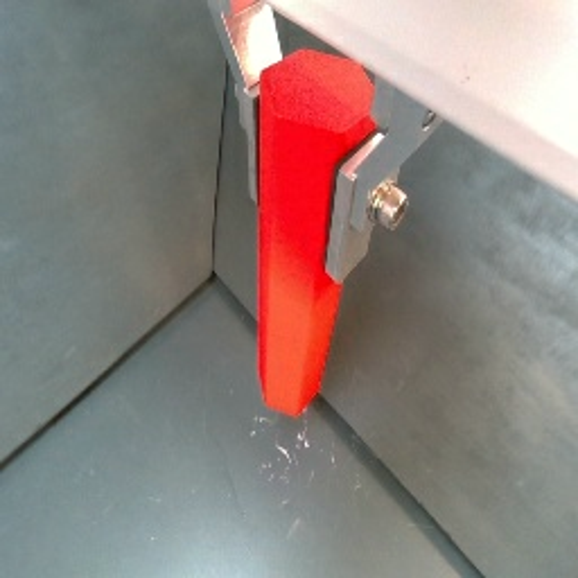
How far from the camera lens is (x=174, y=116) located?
301 mm

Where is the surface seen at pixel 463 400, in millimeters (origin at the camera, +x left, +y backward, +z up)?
(-112, -217, -51)

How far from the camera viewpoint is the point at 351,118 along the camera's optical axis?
12.5 centimetres

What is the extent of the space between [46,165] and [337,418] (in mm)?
253

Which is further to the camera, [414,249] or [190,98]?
[190,98]

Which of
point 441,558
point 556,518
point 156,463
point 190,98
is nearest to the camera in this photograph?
point 556,518

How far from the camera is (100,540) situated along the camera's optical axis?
225 mm

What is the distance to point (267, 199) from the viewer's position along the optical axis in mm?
150

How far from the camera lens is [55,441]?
0.255 m

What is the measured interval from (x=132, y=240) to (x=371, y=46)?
9.80 inches

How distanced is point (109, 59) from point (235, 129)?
0.106 metres

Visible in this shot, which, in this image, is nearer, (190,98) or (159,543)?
(159,543)

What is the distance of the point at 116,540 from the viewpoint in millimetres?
225

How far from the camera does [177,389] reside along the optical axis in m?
0.276

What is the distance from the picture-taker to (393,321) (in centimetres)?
23.9

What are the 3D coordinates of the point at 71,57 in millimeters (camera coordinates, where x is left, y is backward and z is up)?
(157, -260, 130)

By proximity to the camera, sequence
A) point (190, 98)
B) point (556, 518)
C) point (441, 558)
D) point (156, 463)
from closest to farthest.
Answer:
point (556, 518) → point (441, 558) → point (156, 463) → point (190, 98)

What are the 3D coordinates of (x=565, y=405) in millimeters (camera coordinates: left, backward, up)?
(-157, -194, -47)

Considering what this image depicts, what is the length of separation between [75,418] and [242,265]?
6.13 inches

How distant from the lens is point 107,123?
0.273 meters

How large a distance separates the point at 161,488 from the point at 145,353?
0.283 feet

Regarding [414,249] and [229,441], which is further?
[229,441]

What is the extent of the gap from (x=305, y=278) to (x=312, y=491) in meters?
0.132
